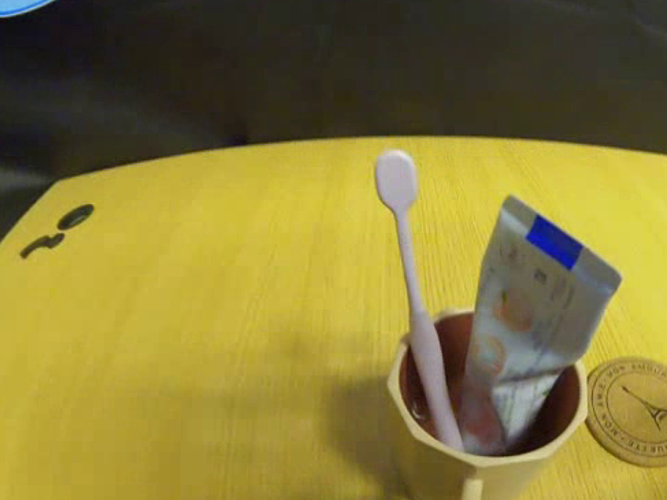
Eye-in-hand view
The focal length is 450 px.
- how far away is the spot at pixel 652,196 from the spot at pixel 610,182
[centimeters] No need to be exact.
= 6
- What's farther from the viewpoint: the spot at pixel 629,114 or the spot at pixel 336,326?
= spot at pixel 629,114
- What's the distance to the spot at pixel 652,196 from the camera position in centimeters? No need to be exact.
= 42
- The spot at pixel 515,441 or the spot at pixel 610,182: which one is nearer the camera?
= spot at pixel 515,441
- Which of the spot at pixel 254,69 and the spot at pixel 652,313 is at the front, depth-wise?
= spot at pixel 652,313
